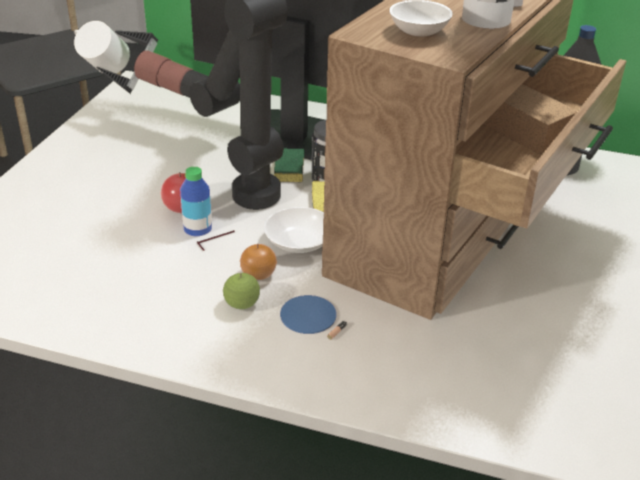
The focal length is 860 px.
1. i need the depth for the point at [515, 123]
Measure in meters. Return JSON.
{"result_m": 1.45}
2. Say the depth of the bowl seen at [420, 15]. Measure in meters. Return JSON.
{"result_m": 1.31}
3. So how far away from us is the mug seen at [101, 46] in this picture? Measure in meters. Return JSON.
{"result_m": 1.83}
4. For the sponge seen at [290, 166] and the point at [155, 424], whose distance to the camera is larger? Return JSON.
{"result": "point at [155, 424]"}
5. Measure how far the bowl seen at [420, 15] and the sponge seen at [290, 166] are from each other. Measure in meters. Return JSON.
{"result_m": 0.55}
6. The point at [94, 120] vs the point at [400, 278]: is the first one farther from the camera? Return JSON.
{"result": true}
